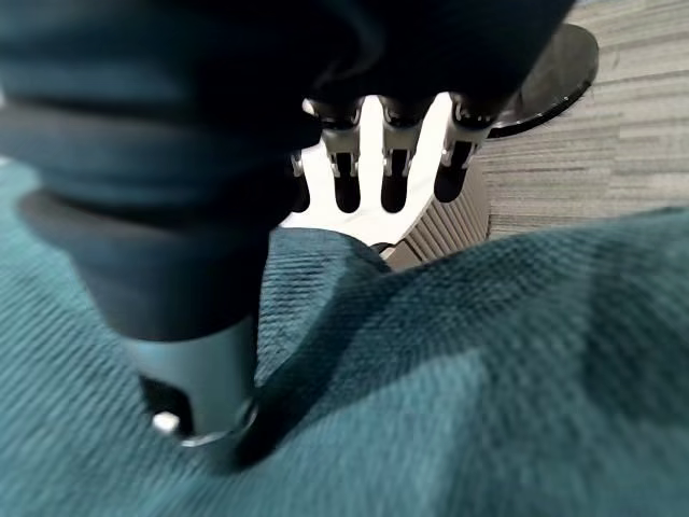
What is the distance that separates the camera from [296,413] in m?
0.071

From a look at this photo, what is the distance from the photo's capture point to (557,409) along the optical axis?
46 millimetres

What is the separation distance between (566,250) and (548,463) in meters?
0.043

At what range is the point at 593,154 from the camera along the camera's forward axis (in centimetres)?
68.1

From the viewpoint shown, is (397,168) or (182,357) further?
(397,168)

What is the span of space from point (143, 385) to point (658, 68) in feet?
3.463

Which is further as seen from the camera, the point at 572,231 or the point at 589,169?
the point at 589,169

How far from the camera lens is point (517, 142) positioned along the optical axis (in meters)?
0.784

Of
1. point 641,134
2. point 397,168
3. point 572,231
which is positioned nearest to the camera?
point 572,231

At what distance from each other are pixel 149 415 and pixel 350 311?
49 millimetres

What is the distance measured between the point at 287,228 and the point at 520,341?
0.316 feet

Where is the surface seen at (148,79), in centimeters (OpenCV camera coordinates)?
(-2.1, -2.3, 3.9)

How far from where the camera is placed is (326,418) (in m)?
0.066

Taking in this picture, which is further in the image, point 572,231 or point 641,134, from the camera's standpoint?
point 641,134

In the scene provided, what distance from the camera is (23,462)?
0.061 meters

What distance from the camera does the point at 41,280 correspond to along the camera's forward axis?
0.298 ft

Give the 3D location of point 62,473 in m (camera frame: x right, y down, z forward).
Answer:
(-0.048, 0.036, 0.061)

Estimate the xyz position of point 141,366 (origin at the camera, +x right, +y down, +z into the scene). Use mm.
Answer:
(-35, 17, 63)

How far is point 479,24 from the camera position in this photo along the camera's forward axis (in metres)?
0.064

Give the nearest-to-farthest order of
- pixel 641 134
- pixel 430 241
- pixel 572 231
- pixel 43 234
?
pixel 43 234, pixel 572 231, pixel 430 241, pixel 641 134

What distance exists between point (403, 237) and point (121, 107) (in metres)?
0.464

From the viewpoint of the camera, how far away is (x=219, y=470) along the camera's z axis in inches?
2.65

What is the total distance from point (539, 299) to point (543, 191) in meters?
0.775
